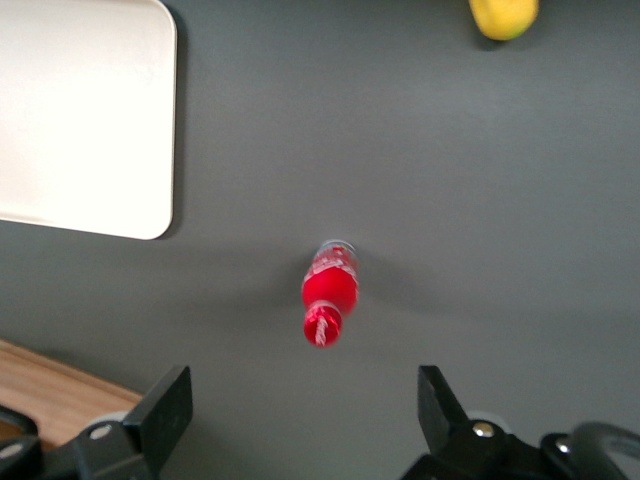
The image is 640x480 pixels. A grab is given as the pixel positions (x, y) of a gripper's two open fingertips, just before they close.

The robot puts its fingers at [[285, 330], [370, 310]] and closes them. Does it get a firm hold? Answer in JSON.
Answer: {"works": true}

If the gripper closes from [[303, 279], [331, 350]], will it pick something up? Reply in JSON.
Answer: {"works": true}

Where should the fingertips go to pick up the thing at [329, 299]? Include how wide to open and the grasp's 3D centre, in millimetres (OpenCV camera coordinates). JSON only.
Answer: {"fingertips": [[296, 298], [357, 310]], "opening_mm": 50, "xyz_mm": [2, 51, 309]}

